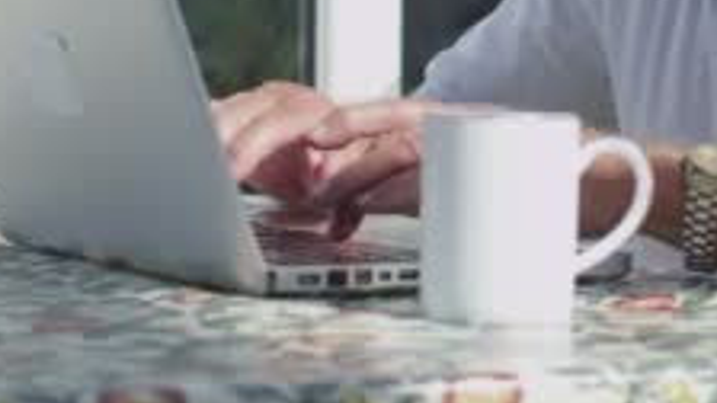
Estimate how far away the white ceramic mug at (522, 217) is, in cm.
229.1
